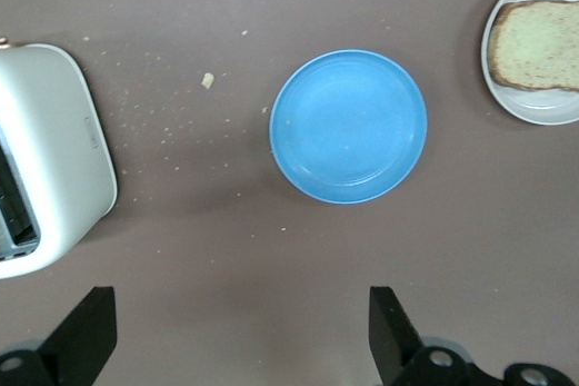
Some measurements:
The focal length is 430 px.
I'm about to grab the blue plate at (348, 117). How wide is it? Answer in meters. 0.199
Tell me the distance between the camera and the toaster at (15, 108). Answer in meters. 0.391
